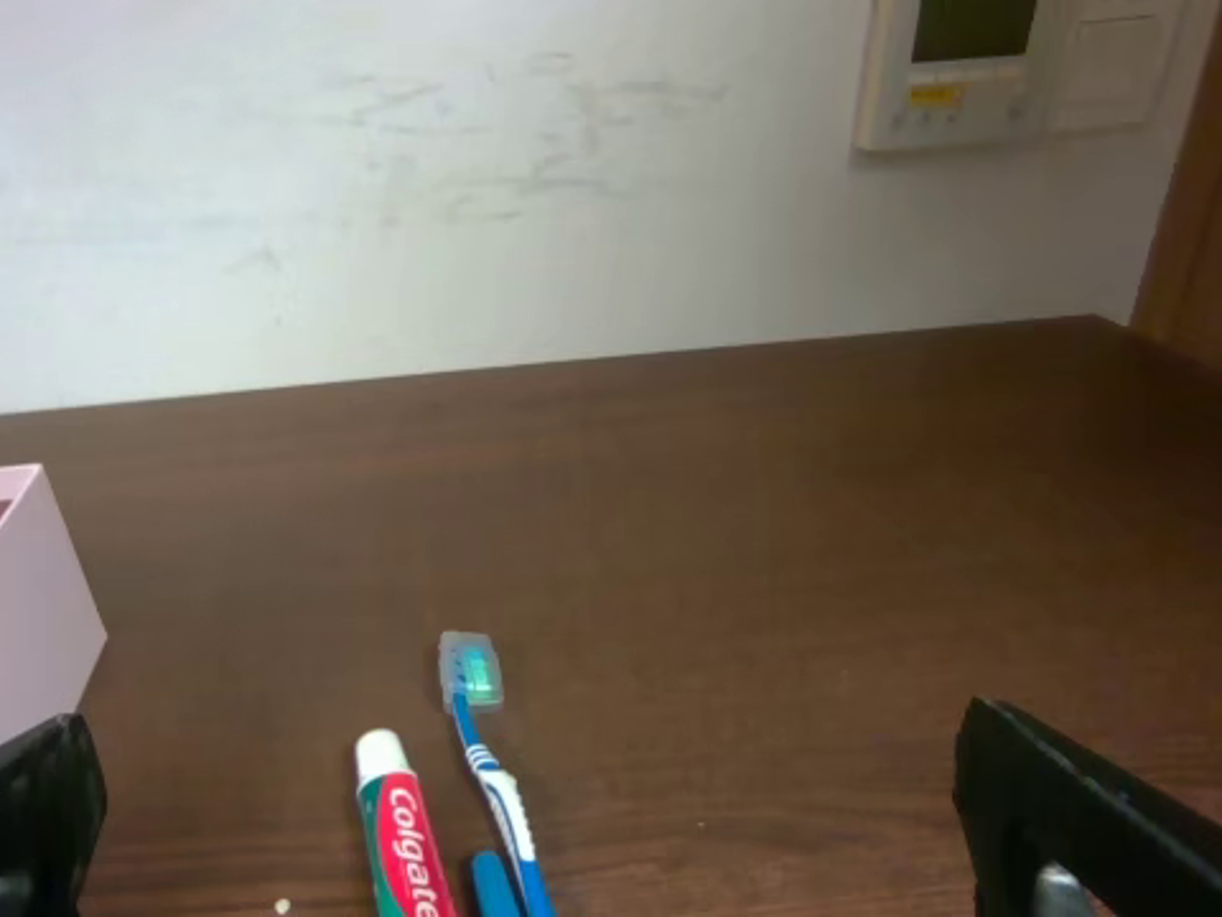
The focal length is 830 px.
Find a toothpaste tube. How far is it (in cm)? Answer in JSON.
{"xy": [406, 862], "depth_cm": 25.0}
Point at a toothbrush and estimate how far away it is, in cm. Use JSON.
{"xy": [467, 661], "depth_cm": 33.4}
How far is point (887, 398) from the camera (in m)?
0.548
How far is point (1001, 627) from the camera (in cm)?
35.4
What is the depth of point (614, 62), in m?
0.532
